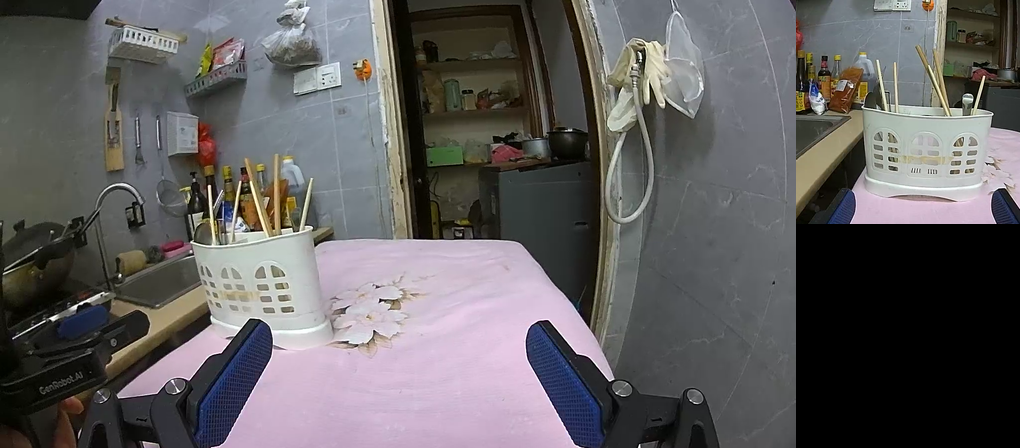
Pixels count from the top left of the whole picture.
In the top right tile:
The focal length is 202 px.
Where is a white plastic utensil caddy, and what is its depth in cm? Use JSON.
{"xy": [927, 152], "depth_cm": 26.3}
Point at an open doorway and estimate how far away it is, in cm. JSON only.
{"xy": [999, 47], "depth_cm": 196.3}
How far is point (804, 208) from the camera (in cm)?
26.3
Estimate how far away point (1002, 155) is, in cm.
46.4
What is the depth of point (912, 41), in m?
0.840
